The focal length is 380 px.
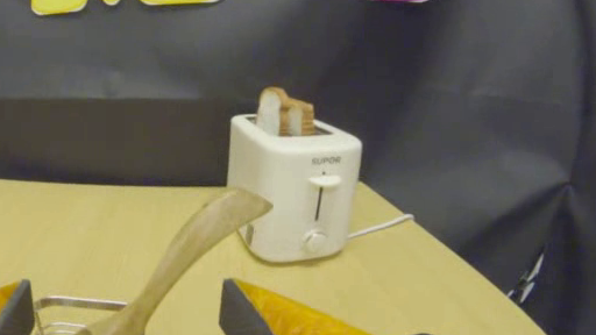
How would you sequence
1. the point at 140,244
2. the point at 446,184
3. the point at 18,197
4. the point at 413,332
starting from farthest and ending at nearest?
the point at 446,184 → the point at 18,197 → the point at 140,244 → the point at 413,332

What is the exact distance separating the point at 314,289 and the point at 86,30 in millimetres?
563

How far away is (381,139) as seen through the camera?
677mm

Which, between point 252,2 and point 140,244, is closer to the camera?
point 140,244

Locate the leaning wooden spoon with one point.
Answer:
[154, 299]

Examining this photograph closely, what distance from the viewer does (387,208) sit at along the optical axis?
636 mm

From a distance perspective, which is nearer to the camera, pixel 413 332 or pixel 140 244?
pixel 413 332

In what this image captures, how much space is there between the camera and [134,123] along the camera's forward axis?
0.58m

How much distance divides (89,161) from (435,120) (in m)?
0.63

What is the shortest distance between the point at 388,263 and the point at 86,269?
364mm

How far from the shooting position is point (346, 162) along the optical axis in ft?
1.43

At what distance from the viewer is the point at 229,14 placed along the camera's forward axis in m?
0.55

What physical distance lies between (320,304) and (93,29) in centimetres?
57.2

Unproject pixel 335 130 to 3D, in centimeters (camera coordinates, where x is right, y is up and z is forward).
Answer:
(5.2, 5.3, 50.3)

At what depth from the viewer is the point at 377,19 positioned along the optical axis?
22.80 inches

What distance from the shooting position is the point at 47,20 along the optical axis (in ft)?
1.68

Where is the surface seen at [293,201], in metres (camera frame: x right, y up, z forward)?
(-0.003, -0.041, 0.425)

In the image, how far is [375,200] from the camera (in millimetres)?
664
